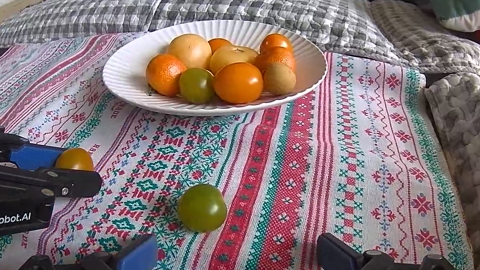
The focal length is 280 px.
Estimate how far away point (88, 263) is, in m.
0.080
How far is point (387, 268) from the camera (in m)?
0.077
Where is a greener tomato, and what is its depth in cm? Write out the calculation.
Pixel: (203, 210)
Edge pixels: (193, 186), (210, 231)
Size in the image = sqrt((210 - 193)^2 + (231 - 186)^2) = 48 px
Actual size ≈ 2.7 cm
Distance = focal length * actual size / size in the image = 280 * 2.7 / 48 = 15.8 cm
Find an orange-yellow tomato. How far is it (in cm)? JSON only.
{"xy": [239, 82], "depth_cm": 19.9}
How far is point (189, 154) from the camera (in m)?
0.209
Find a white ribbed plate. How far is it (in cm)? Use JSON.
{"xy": [125, 68], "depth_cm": 24.9}
